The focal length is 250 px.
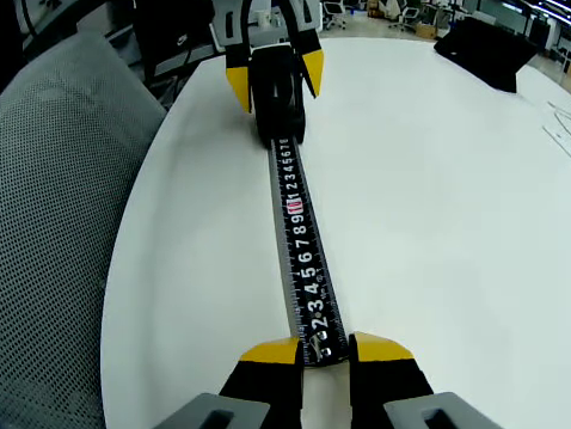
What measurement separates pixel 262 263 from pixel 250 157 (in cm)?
11.2

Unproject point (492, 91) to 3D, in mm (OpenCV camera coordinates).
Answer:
(363, -230, 304)

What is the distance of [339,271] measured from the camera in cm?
15.1

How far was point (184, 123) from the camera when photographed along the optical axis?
0.300 m

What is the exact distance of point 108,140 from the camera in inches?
9.45

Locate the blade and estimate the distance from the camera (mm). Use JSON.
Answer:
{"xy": [305, 243], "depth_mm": 157}

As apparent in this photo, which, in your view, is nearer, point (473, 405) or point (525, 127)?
point (473, 405)

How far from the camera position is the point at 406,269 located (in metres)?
0.144

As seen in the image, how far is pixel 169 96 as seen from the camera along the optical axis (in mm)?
1293

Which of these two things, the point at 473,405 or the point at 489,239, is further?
the point at 489,239

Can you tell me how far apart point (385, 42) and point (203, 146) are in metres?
0.515

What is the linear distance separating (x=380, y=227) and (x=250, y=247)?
9.0 centimetres

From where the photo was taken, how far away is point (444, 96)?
283 mm

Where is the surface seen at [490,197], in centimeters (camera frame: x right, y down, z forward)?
(17.5, -1.6, 16.7)

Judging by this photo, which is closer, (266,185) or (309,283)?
(309,283)

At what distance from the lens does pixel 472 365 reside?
0.319ft

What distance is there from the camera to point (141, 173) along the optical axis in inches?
9.71

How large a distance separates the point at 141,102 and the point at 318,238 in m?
0.328
